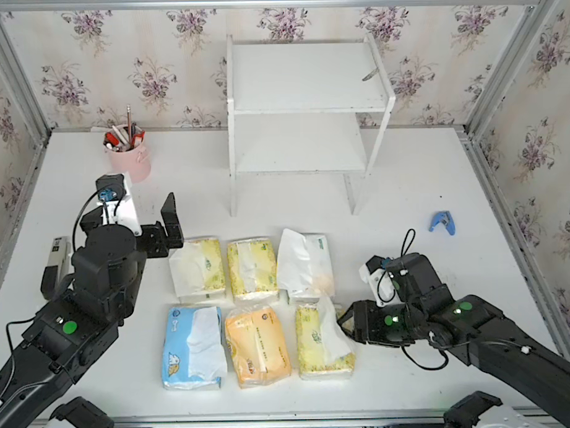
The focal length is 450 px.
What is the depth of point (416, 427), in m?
0.77
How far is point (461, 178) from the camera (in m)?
1.14
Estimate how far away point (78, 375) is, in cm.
51.6
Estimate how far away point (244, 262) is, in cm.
92.8
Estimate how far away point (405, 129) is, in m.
1.25
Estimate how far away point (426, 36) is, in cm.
107.3
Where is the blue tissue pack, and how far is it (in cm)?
(194, 352), 79.3 cm
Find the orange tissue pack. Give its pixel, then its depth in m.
(255, 336), 0.841 m
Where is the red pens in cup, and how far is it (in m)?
(120, 139), 1.071 m
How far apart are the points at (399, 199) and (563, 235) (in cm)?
33.6
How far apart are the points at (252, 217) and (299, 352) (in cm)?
33.2
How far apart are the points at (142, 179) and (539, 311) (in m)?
0.92
